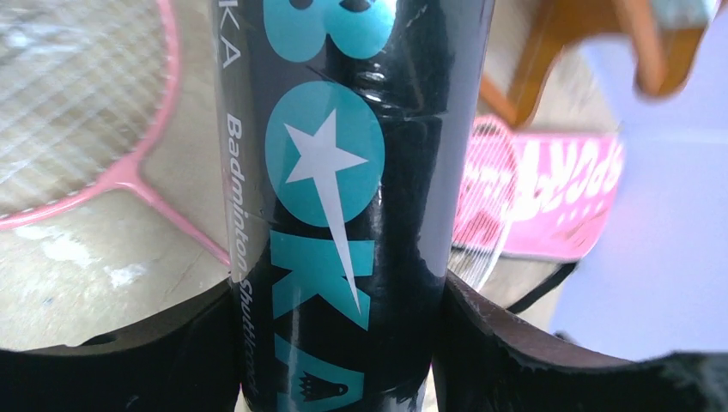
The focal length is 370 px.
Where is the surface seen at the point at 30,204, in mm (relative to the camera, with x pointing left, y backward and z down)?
(180, -193, -3)

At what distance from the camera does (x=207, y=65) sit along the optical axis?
0.767ft

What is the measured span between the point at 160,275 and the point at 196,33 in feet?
0.513

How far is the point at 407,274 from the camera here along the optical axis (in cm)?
8.7

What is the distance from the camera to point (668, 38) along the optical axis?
0.345 metres

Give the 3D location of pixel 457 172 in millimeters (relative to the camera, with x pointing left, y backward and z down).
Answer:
(-21, -88, -9)

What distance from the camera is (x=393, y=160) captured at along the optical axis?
7.5 centimetres

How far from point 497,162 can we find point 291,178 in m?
0.400

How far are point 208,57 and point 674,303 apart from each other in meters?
0.842

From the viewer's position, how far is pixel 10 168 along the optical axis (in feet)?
0.607

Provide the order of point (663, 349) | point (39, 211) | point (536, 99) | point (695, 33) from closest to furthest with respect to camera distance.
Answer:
point (39, 211) < point (695, 33) < point (536, 99) < point (663, 349)

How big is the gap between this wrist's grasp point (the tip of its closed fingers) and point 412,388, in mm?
56

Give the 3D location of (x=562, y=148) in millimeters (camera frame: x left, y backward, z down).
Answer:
(-273, -518, -87)

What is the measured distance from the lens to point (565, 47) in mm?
428

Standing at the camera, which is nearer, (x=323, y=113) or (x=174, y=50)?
(x=323, y=113)

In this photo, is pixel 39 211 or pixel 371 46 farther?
pixel 39 211

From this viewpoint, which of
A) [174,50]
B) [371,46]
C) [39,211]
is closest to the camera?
[371,46]

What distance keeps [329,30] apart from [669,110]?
0.842m

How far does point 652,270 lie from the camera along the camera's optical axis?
709 mm

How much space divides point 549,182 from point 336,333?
19.97 inches

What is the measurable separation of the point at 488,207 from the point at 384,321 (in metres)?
0.376

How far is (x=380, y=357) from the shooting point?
9.1 centimetres

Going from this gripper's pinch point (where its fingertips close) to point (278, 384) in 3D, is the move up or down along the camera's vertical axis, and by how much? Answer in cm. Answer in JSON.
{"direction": "down", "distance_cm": 2.0}

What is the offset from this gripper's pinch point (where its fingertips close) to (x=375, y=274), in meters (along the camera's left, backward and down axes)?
(-0.009, 0.066, -0.011)

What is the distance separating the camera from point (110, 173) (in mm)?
213

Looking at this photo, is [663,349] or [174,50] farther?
[663,349]

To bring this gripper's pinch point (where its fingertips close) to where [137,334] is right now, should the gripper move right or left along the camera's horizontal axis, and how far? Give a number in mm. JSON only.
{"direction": "left", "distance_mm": 40}
